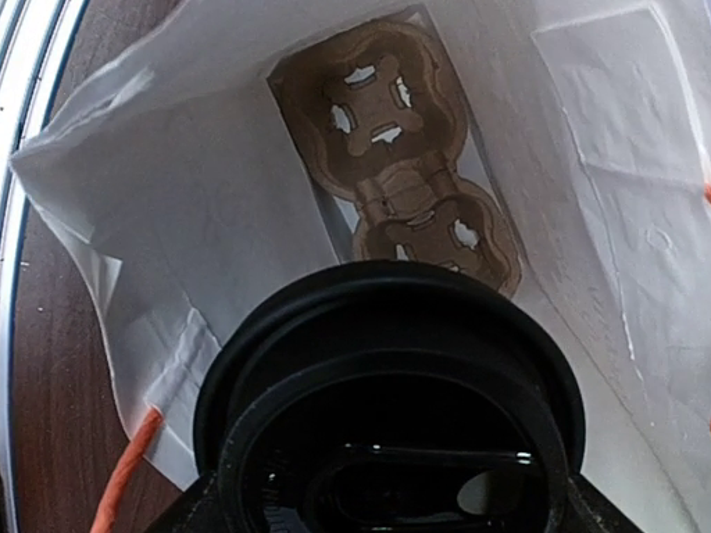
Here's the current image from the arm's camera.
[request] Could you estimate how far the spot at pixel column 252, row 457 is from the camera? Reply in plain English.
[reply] I'd estimate 8.0 centimetres.
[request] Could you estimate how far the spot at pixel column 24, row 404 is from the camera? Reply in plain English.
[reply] I'd estimate 27.4 centimetres.
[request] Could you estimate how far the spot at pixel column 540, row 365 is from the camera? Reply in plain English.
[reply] I'd estimate 8.9 centimetres.
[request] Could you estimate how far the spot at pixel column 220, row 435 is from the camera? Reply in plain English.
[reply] I'd estimate 9.2 centimetres.
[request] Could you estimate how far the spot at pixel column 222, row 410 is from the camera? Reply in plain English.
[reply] I'd estimate 9.1 centimetres.
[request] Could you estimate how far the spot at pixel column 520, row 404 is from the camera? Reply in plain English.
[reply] I'd estimate 7.6 centimetres.
